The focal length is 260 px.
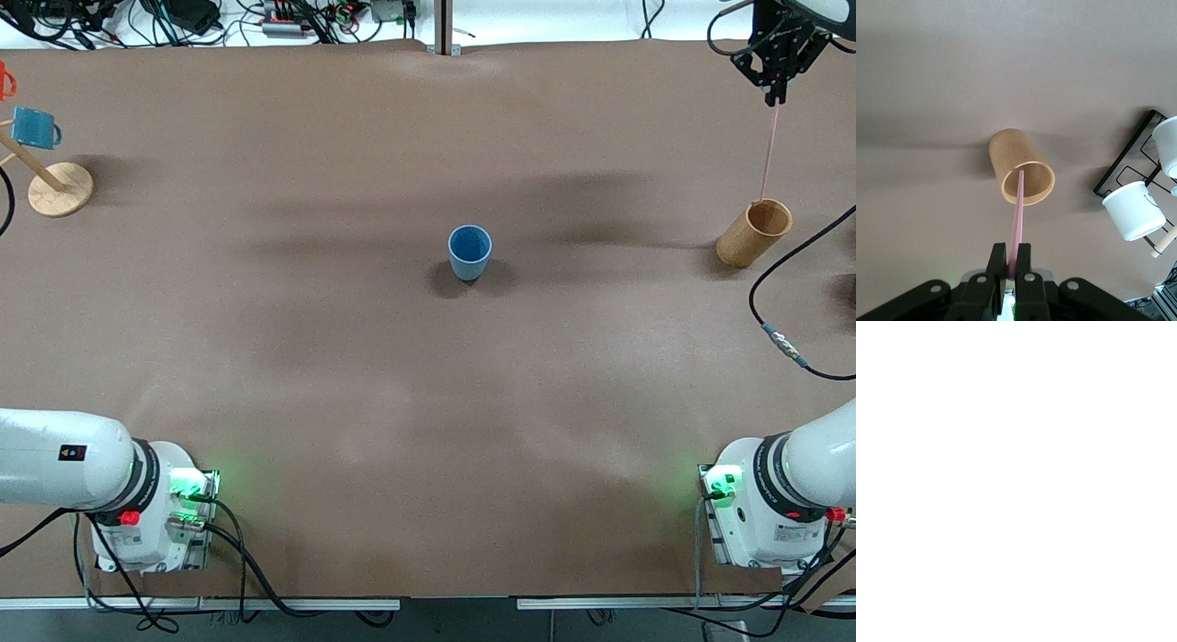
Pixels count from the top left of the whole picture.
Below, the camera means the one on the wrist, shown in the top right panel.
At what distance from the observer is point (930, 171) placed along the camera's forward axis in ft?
1.55

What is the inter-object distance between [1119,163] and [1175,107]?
0.17 m

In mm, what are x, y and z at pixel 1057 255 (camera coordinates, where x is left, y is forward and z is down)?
(-110, 684, 255)

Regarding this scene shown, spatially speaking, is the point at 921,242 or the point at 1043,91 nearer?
the point at 1043,91

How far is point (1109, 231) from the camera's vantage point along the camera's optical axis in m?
0.69

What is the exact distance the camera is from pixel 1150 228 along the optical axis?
447mm

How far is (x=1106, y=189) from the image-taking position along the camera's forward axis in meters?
0.60

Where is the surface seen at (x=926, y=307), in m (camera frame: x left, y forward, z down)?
(0.035, 0.101, 0.057)

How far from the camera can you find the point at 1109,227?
683 mm

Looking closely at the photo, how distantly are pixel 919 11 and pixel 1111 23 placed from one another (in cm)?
30.0

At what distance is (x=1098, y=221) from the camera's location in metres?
0.66

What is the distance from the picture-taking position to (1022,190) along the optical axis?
0.855 feet

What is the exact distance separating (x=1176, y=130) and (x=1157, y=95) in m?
0.12

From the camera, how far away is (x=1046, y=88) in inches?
17.83

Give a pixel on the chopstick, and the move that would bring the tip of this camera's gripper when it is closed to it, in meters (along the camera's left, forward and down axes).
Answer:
[1017,221], offset (-0.003, 0.022, -0.017)

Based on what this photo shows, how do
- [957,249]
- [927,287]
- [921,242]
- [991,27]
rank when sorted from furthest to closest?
[957,249]
[921,242]
[991,27]
[927,287]

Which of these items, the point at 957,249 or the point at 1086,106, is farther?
the point at 957,249

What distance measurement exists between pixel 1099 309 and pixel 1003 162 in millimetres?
311
